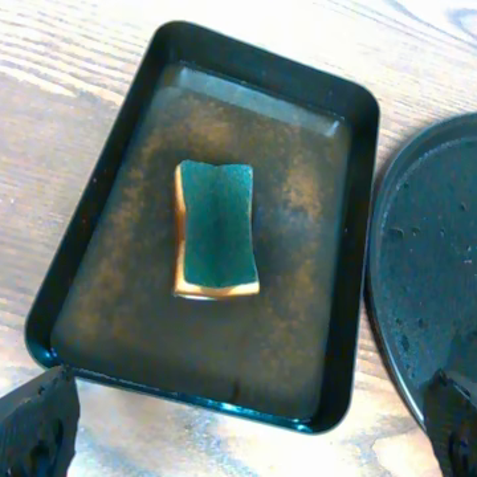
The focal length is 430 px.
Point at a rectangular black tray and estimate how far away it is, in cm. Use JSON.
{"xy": [247, 357], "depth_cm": 28.5}
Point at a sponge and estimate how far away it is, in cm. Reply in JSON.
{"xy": [215, 264], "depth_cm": 27.2}
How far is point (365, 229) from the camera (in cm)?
31.3
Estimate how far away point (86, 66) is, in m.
0.344
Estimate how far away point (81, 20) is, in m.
0.361
